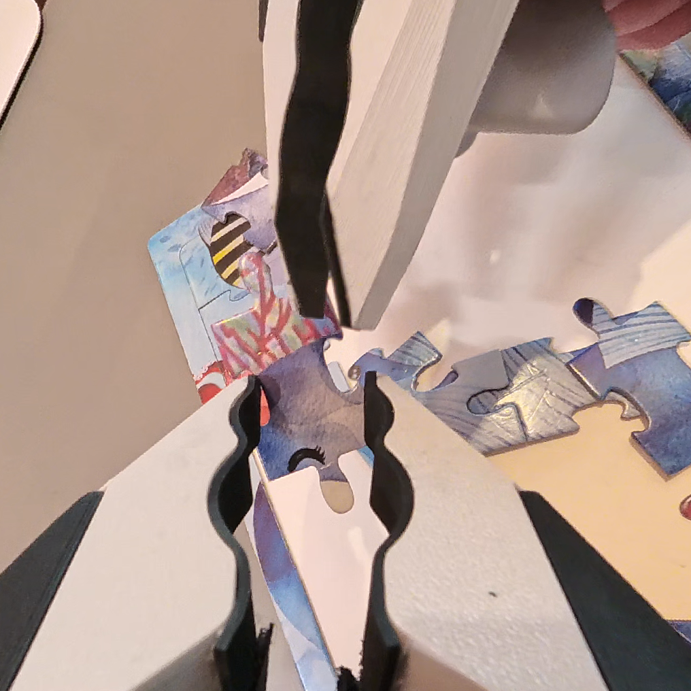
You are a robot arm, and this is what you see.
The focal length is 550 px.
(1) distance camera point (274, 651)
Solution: Its depth is about 18.5 centimeters.
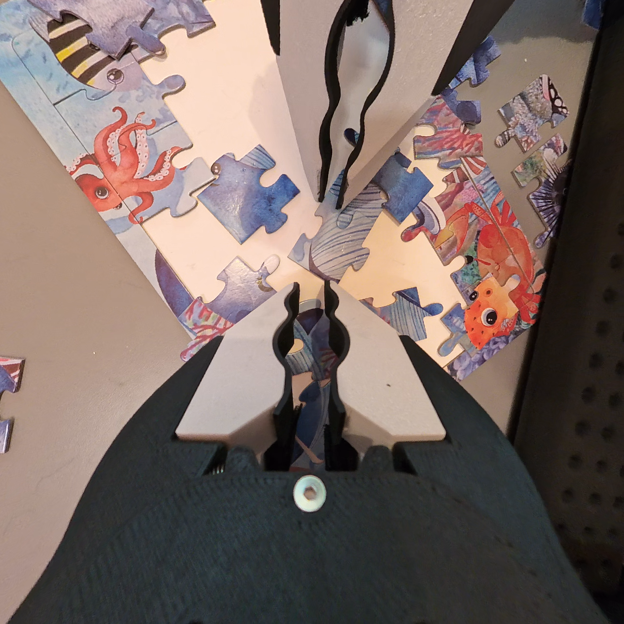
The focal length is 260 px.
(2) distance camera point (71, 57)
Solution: Its depth is about 13.2 centimeters.
